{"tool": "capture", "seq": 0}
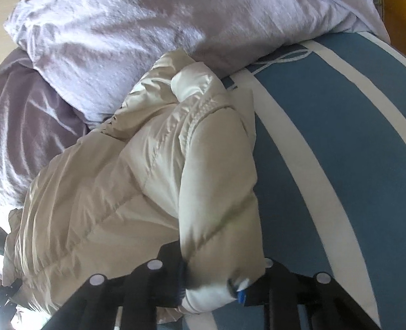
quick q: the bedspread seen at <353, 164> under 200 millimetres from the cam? Yes
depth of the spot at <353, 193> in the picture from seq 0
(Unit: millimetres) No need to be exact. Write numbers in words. One hundred twenty-six millimetres
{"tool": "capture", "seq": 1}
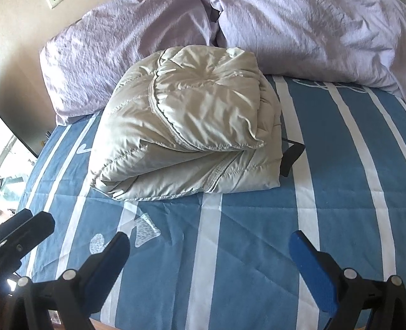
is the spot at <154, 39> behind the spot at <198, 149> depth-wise Yes
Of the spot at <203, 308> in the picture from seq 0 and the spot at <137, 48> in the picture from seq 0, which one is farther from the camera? The spot at <137, 48> in the picture from seq 0
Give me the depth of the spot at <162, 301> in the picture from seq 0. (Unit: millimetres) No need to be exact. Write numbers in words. Sixty millimetres
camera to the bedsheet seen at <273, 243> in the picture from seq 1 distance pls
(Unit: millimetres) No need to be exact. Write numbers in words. Two hundred seventeen millimetres
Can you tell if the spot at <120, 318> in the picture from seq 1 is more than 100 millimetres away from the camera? Yes
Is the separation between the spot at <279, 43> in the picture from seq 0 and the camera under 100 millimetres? No
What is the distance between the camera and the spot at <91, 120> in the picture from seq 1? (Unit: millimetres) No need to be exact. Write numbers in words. Five hundred twelve millimetres
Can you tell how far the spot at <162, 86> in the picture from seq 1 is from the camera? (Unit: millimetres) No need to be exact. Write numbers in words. Two hundred forty-five millimetres
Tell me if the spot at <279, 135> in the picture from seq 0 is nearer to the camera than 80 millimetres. No
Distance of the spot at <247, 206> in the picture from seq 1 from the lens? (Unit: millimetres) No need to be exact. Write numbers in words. Two hundred fifty-four millimetres
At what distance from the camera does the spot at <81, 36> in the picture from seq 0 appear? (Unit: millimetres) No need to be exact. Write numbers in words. One hundred seventy-four millimetres
